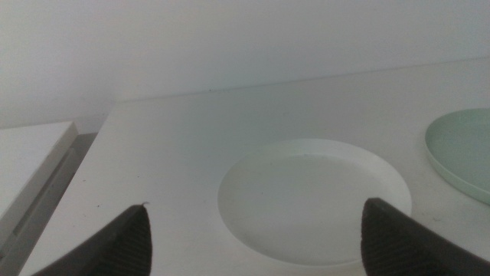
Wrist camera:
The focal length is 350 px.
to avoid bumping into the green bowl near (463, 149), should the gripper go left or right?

Left.

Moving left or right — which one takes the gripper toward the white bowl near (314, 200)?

Right.

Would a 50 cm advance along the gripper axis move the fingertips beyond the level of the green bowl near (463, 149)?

Yes.

